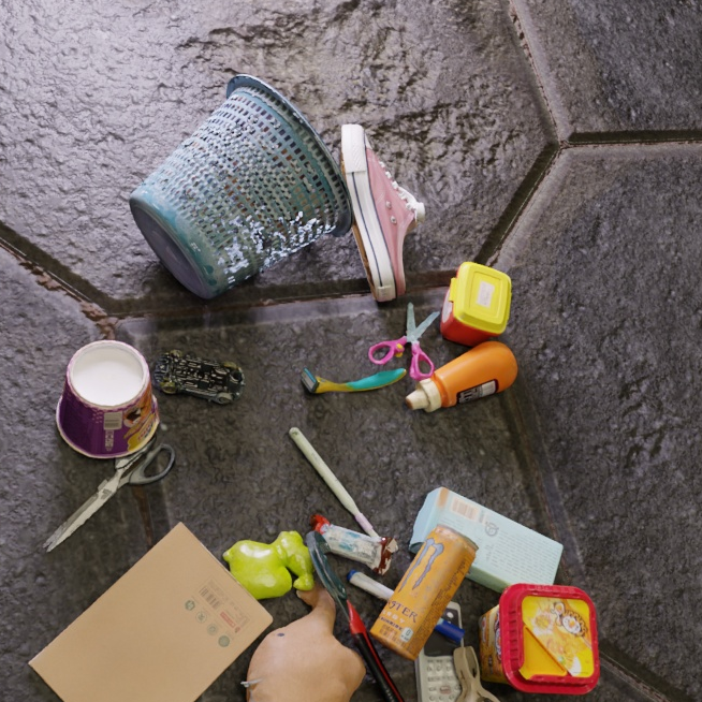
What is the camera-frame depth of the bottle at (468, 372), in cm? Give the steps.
Edge pixels: (405, 399), (515, 359)
Physical size across the line of sight ≈ 14.8 cm
Size in pixels = √((515 - 405)² + (399 - 359)²) = 117 px
Focal length ≈ 980 px
Distance = focal length · physical size / size in pixels = 980 · 14.8 / 117 = 124.0 cm
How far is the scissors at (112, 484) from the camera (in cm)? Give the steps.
Edge pixels: (43, 544), (176, 457)
Physical size across the line of sight ≈ 17.4 cm
Size in pixels = √((176 - 43)² + (544 - 457)²) = 159 px
Distance = focal length · physical size / size in pixels = 980 · 17.4 / 159 = 107.2 cm
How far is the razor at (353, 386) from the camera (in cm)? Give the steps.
Edge pixels: (301, 377), (404, 377)
Physical size across the line of sight ≈ 12.7 cm
Size in pixels = 404 - 301 = 103 px
Distance = focal length · physical size / size in pixels = 980 · 12.7 / 103 = 120.8 cm
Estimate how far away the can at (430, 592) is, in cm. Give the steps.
Edge pixels: (460, 533), (389, 649)
Physical size across the line of sight ≈ 15.0 cm
Size in pixels = √((460 - 389)² + (649 - 533)²) = 136 px
Distance = focal length · physical size / size in pixels = 980 · 15.0 / 136 = 108.1 cm
